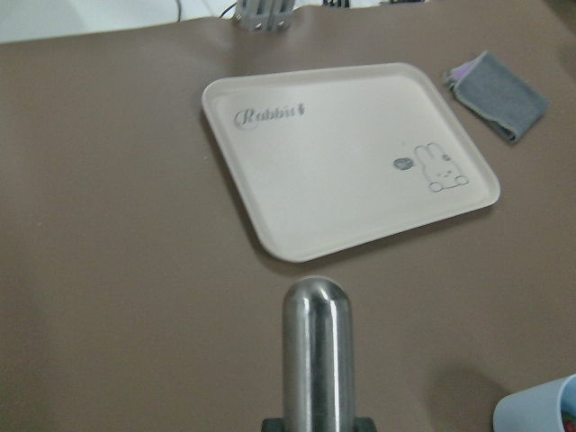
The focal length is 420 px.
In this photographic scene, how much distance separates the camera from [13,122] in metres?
0.373

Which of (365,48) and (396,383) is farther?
(365,48)

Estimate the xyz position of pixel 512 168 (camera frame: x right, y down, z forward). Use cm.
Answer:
(28.5, -6.3, 53.2)

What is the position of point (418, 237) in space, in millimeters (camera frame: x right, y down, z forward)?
(135, 20, 438)

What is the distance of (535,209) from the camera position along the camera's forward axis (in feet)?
1.666

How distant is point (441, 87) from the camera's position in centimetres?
57.0

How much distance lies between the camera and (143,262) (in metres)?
0.346

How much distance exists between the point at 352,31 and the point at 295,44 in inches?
3.84

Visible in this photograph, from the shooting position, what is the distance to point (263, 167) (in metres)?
0.423

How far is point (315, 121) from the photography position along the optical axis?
0.472 meters

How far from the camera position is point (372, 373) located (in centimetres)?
35.7

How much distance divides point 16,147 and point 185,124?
0.490 feet

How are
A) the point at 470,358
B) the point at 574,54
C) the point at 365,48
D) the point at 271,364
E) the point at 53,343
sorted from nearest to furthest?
the point at 53,343
the point at 271,364
the point at 470,358
the point at 365,48
the point at 574,54

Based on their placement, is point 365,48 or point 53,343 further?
point 365,48

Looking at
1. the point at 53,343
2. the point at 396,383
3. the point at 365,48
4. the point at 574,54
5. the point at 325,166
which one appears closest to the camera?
the point at 53,343

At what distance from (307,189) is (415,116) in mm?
196

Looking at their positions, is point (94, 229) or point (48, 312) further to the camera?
point (94, 229)

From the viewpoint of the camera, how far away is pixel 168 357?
318 millimetres

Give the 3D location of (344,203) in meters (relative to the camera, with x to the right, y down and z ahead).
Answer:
(0.057, -0.015, 0.430)

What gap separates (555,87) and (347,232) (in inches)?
19.08

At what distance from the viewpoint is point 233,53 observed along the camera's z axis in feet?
1.604

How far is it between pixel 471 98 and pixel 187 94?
1.229ft

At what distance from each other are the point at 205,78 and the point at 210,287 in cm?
23.8
